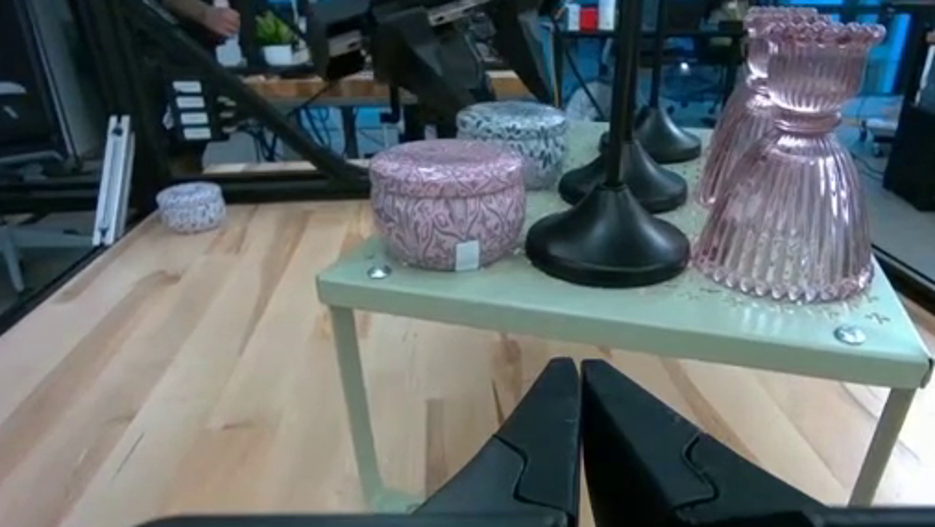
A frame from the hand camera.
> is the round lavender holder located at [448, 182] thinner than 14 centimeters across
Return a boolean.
True
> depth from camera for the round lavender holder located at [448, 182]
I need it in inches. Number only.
8.6
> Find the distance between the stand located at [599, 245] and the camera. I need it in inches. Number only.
9.0
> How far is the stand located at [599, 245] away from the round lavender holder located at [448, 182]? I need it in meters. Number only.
0.061
